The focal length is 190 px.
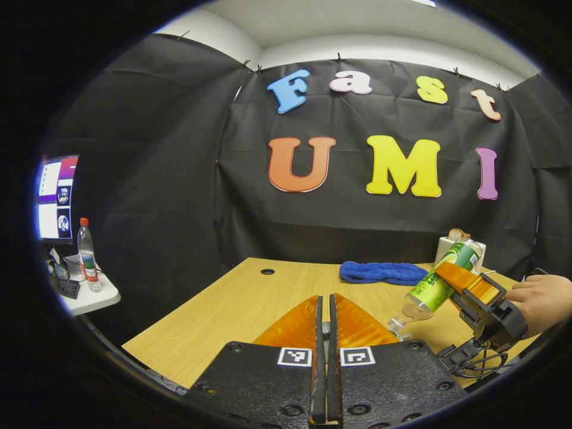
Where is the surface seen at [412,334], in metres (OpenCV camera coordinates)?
(0.238, 0.281, 0.248)

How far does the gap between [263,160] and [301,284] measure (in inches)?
24.55

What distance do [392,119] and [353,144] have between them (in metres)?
0.244

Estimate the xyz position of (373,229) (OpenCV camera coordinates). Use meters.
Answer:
(0.337, 0.065, 0.683)

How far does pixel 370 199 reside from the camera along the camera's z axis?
69.6 cm

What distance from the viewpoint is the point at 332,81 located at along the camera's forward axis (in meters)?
0.761

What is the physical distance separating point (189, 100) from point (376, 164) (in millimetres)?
937

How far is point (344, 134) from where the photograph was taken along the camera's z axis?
2.457 feet

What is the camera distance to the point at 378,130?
68.6 centimetres

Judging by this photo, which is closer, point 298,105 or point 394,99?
point 394,99

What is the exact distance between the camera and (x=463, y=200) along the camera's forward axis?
0.539m

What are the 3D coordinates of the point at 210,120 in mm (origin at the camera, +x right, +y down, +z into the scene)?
(-408, -529, 801)

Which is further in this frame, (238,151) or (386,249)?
(238,151)

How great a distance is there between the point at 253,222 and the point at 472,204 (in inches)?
38.94

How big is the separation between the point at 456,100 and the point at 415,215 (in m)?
0.784

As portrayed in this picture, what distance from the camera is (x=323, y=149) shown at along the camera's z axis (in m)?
0.778

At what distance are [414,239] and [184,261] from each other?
0.974 meters

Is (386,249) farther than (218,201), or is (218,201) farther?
(218,201)

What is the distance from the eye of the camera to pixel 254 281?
0.572m

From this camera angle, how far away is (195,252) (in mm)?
778

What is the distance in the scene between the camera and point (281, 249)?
0.815m
